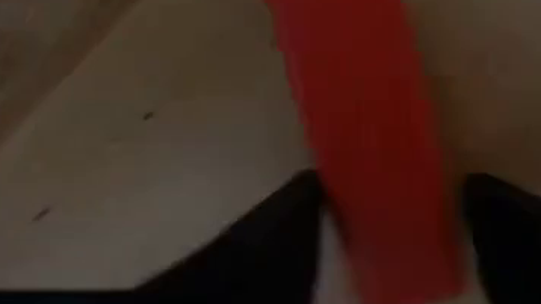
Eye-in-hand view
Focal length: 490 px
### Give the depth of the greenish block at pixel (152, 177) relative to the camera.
This photo doesn't show any greenish block.

### I want to know how far the red block at pixel (360, 121) is from the camera.
It's 7.9 cm away.

### Which is closer to the camera if you compare pixel (510, 5) and pixel (126, 49)?
I'd say pixel (510, 5).

